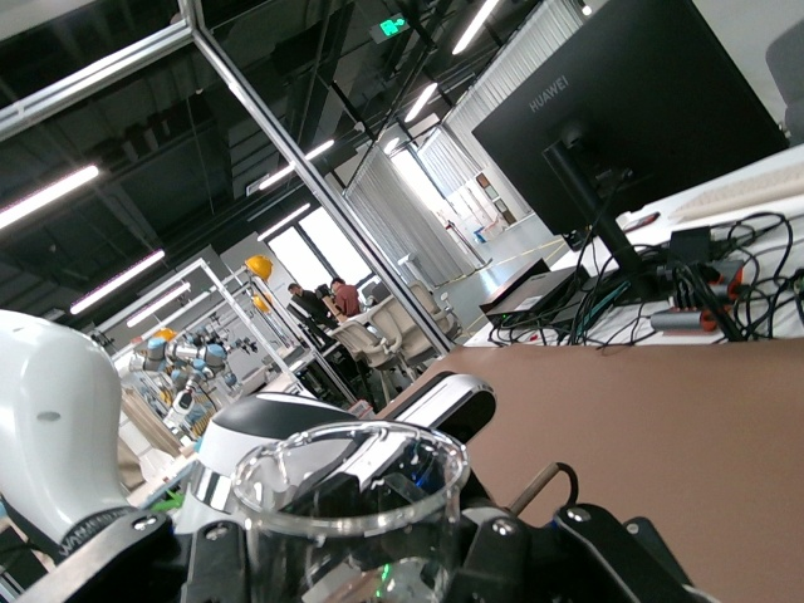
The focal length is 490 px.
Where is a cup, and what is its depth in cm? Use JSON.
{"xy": [349, 505], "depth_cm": 12.3}
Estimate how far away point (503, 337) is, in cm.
119.6
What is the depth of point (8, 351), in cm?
39.5
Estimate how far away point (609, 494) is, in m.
0.52
